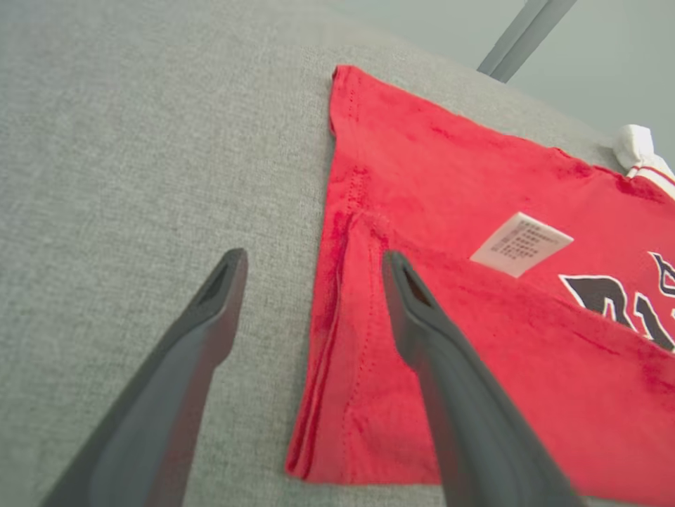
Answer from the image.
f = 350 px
**Question:** From point <123, 350>, how far is point <519, 134>? I need it in millimeters.
**Answer:** 312

**Question:** From point <226, 336>, how far is point <458, 189>? I need it in millimeters.
**Answer:** 173

**Question:** What's the z-distance of point <231, 229> from the camera? I need it in millimeters.
**Answer:** 144

**Question:** Which object lies further away from the lens, point <458, 189> or point <226, 336>?
**Answer:** point <458, 189>

